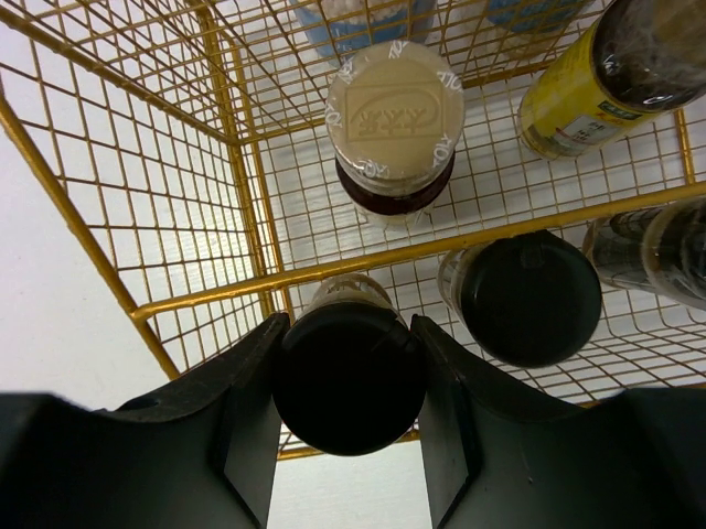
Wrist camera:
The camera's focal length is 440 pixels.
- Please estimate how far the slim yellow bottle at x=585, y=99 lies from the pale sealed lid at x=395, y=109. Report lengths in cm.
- approx. 9.1cm
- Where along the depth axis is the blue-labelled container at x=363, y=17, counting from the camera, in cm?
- approx. 14.6cm
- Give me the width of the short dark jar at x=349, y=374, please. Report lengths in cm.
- approx. 3.9cm
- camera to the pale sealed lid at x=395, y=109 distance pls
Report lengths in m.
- approx. 0.085m
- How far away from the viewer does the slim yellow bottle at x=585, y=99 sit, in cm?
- approx. 14.1cm
